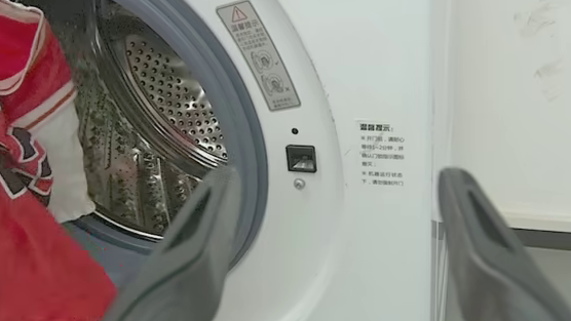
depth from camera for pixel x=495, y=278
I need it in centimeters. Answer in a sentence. Pixel x=495, y=278 has a depth from the camera of 7.9 cm.
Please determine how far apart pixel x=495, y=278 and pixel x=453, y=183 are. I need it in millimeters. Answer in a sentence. The segment joining pixel x=495, y=278 and pixel x=453, y=183 has a length of 25 mm.
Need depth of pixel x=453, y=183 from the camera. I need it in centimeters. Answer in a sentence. Along the camera's viewing axis, pixel x=453, y=183 is 9.9 cm out.
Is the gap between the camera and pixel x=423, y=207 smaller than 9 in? Nope
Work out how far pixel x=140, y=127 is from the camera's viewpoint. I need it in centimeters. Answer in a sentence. The range from the camera to pixel x=140, y=127 is 88.7 cm.
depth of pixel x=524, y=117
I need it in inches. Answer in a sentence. Pixel x=524, y=117 lies at roughly 35.0 in from the camera.
